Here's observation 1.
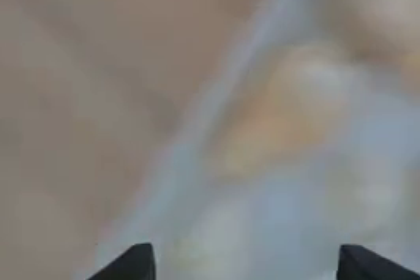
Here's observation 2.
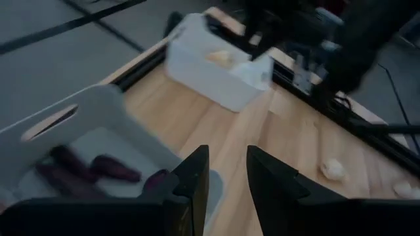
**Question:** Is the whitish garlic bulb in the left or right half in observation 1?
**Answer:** right

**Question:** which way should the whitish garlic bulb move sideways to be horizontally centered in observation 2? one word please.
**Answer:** left

